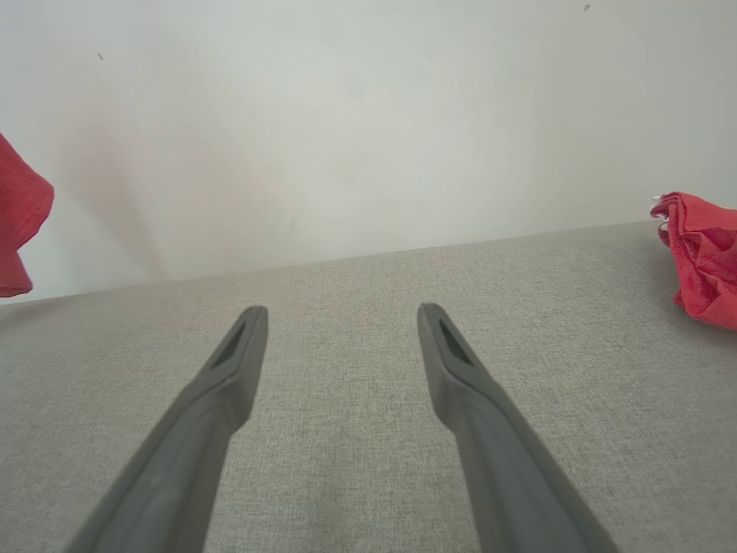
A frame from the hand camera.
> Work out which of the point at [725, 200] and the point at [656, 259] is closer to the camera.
the point at [656, 259]
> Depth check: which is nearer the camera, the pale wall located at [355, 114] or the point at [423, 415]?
the point at [423, 415]
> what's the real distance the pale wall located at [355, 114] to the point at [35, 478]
18.2 inches
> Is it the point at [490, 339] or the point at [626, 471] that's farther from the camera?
the point at [490, 339]
